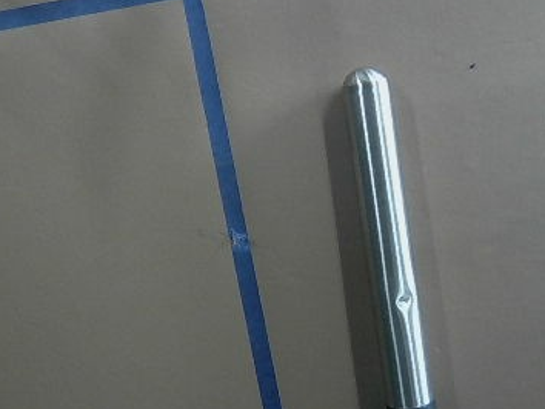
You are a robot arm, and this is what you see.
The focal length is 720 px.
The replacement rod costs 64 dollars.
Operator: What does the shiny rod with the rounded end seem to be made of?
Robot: Shiny metal
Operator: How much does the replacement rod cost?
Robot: The replacement rod costs 64 dollars.
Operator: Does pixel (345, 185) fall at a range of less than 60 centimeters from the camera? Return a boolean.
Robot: True
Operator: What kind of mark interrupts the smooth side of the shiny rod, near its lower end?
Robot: Dent
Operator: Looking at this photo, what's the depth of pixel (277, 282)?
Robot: 37.9 centimeters
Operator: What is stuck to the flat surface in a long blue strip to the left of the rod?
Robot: Tape
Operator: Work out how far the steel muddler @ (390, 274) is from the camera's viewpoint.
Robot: 35.9 centimeters
